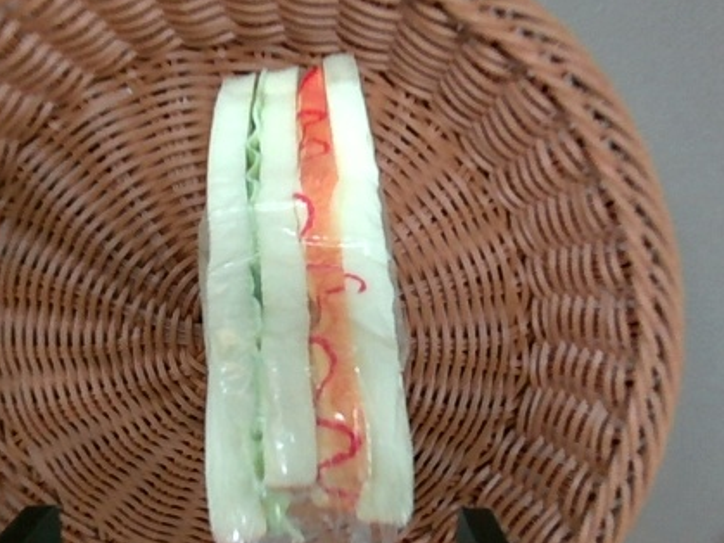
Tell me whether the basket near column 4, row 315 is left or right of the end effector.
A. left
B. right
A
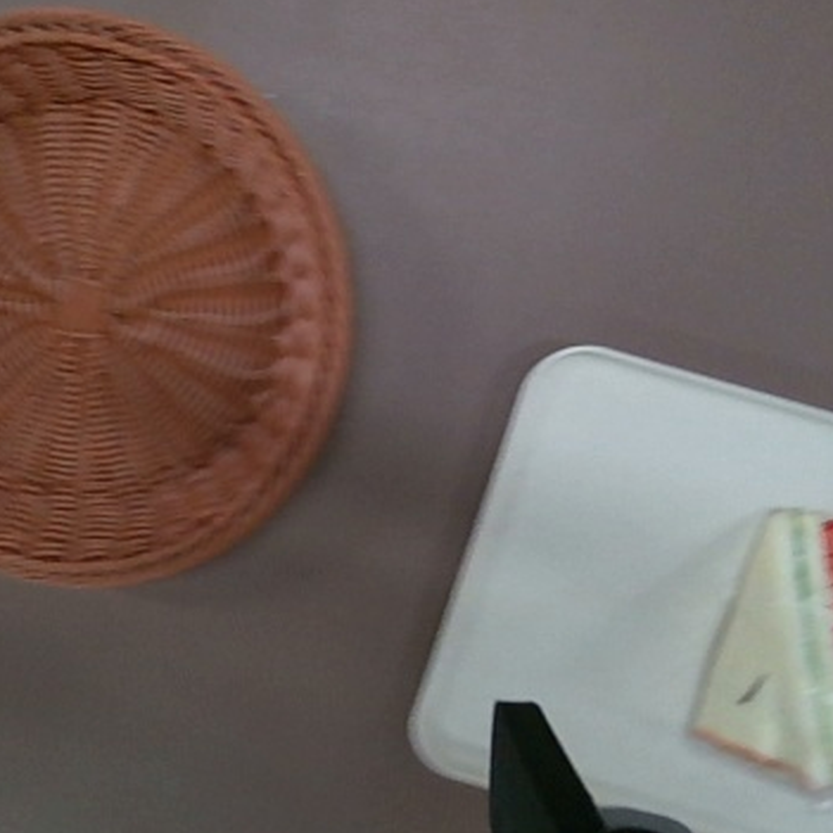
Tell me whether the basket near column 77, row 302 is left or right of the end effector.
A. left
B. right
A
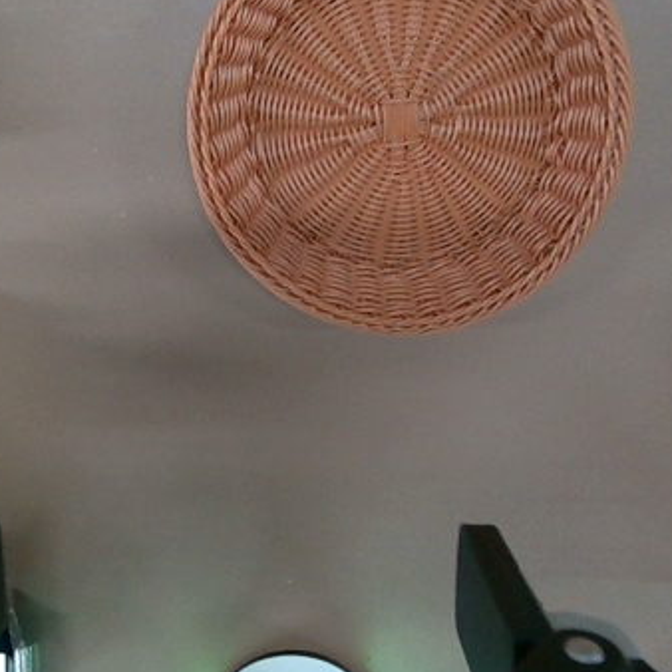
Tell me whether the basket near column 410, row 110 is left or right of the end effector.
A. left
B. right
B
